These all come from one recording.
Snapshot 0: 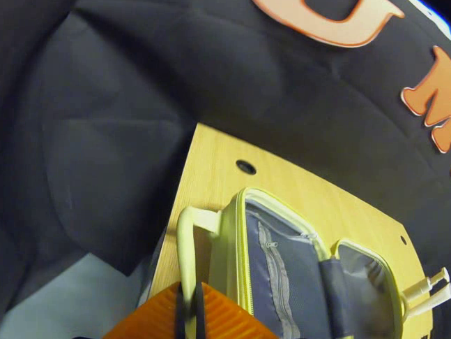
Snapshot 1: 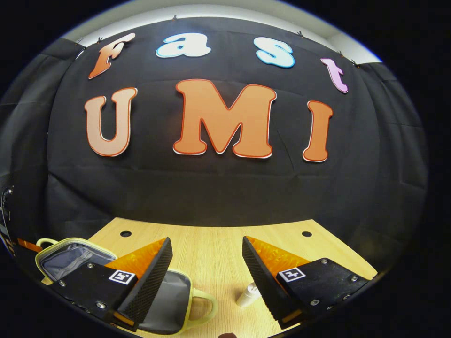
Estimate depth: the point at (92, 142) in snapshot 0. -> Around 48.6 centimeters
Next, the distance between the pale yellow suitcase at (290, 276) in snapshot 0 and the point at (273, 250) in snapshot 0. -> Around 4.7 centimeters
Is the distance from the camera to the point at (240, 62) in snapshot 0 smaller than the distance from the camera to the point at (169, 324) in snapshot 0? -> No
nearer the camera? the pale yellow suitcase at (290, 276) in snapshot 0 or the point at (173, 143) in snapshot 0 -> The pale yellow suitcase at (290, 276) in snapshot 0
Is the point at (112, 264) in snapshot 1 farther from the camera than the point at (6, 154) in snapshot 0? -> No
